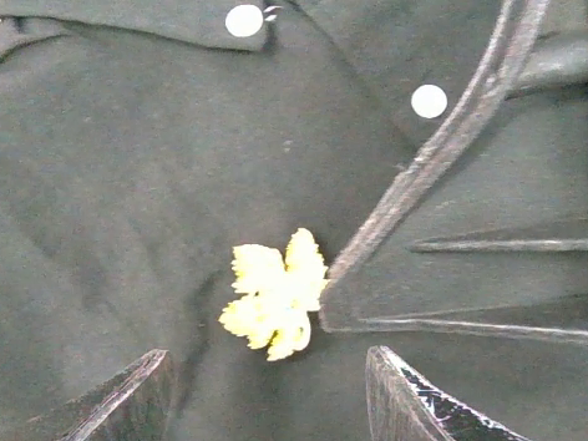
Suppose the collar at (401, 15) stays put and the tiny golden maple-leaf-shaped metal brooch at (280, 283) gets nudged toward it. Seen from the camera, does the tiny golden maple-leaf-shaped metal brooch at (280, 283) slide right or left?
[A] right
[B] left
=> A
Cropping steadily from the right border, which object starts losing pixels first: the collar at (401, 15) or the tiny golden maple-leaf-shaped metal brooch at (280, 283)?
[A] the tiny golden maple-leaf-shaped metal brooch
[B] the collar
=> B
